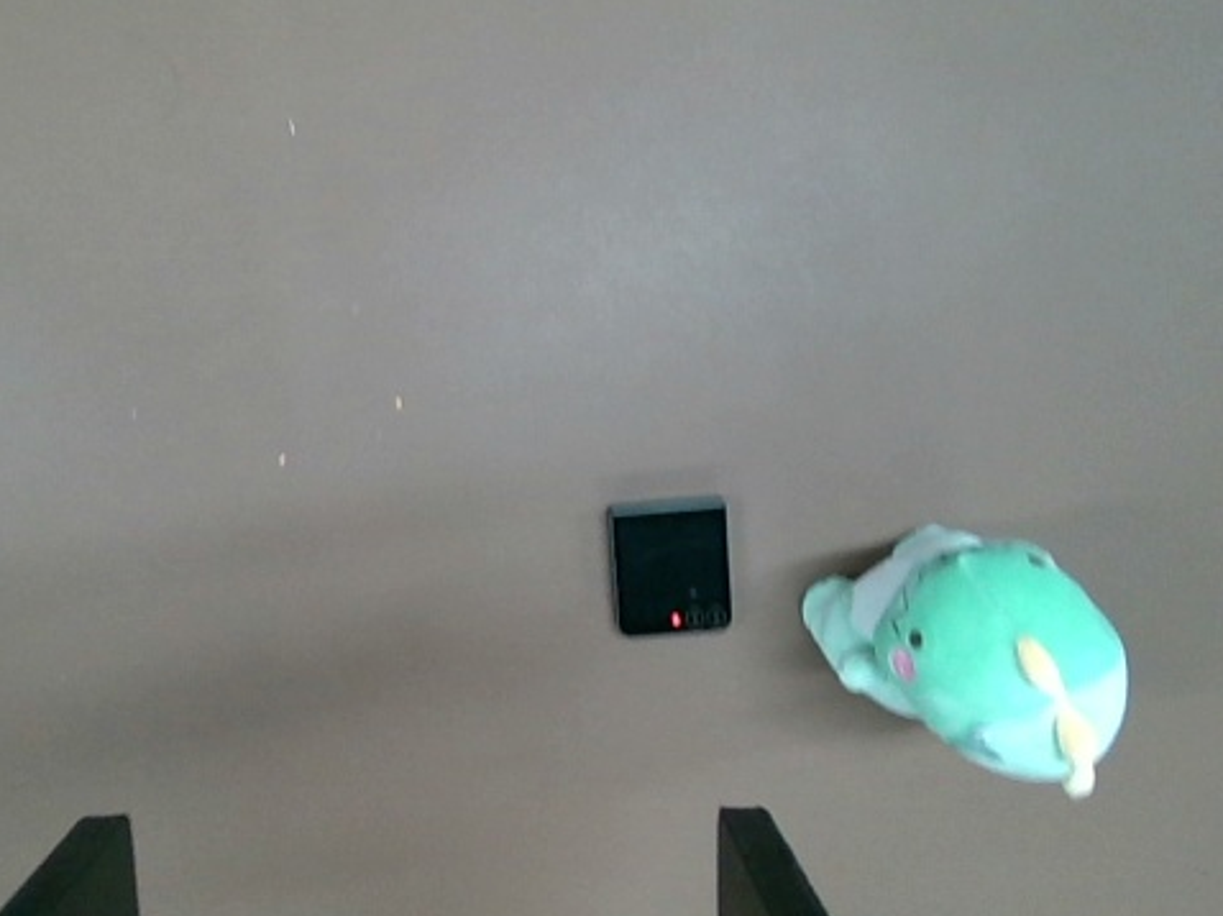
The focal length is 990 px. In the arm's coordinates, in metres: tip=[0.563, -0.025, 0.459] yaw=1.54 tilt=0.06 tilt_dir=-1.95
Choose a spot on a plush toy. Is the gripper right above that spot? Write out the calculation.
Plush toy: pixel (965, 633)
Spot straight below the gripper: (506, 493)
Gap right in the picture ~ 0.215 m
Gap up in the picture ~ -0.047 m
Picture right, in the arm's axes = (cos(yaw), sin(yaw)) = (cos(1.54), sin(1.54)) = (0.031, 1.000)
Picture up, in the arm's axes = (-sin(yaw), cos(yaw)) = (-1.000, 0.031)
Move = gap right * picture right + gap up * picture up = 0.215 * (0.031, 1.000) + (-0.047) * (-1.000, 0.031) = (0.054, 0.214) m
Goal = tip + move = (0.563, -0.025) + (0.054, 0.214) = (0.617, 0.189) m
Length of the move = sqrt(0.054**2 + 0.214**2) = 0.221 m
Lined up (within 0.02 m)? 0.221 >= 0.02, so no
